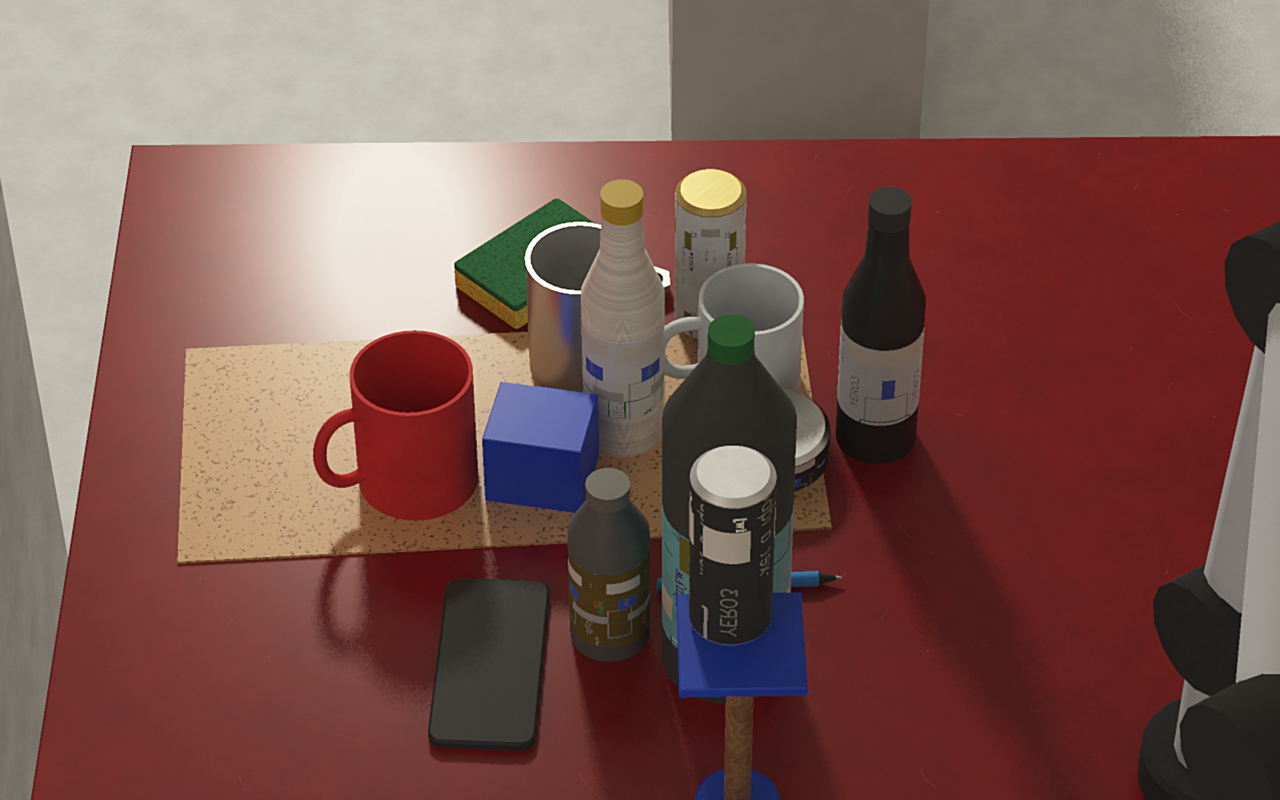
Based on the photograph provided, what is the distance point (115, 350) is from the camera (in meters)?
2.591

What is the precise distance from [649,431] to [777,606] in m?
0.348

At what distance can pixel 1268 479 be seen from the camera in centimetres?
186.3

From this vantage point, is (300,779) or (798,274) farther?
(798,274)

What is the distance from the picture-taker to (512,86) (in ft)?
13.584

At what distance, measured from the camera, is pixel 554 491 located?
2.450 metres

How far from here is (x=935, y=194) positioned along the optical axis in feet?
8.916

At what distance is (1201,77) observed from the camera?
13.607 ft

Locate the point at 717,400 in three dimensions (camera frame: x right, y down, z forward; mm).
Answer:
(49, 0, 2161)

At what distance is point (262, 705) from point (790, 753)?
36.5 centimetres

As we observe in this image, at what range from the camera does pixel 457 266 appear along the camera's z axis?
8.601 feet

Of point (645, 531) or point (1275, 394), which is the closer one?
point (1275, 394)

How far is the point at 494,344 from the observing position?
2.591 m

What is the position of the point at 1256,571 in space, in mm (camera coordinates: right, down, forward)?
(335, 93, 1840)

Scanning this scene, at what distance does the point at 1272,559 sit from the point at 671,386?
79.7 cm

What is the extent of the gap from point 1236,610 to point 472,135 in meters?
2.085

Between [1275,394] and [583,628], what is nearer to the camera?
[1275,394]
